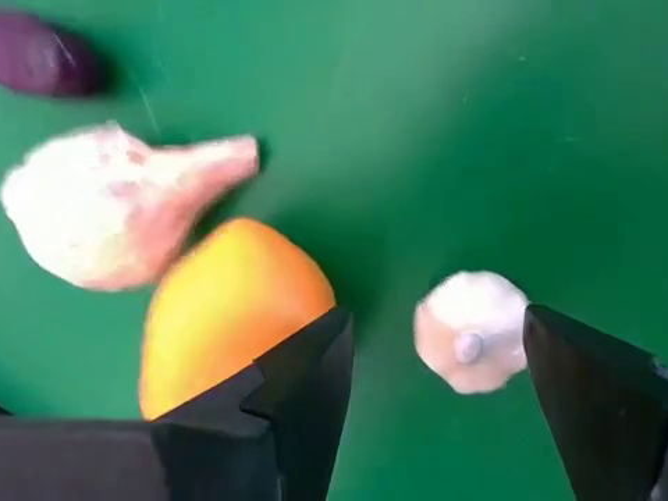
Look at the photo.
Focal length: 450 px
With pixel x growing to the right, is the x of the garlic bulb located at column 106, row 196 minus the x of the yellow fruit located at column 245, row 291 negative or positive?
Answer: negative
Suppose the image is a map with north at the top. Is the yellow fruit located at column 245, row 291 north of the garlic bulb located at column 106, row 196?
Answer: no
If this photo were printed on thin paper and held up to a light, would the yellow fruit located at column 245, row 291 look to the right or left of the garlic bulb located at column 106, row 196 when seen from the front?
Answer: right
In a top-to-bottom list of what's in the photo, would the garlic bulb located at column 106, row 196 be placed after the yellow fruit located at column 245, row 291?
Answer: no
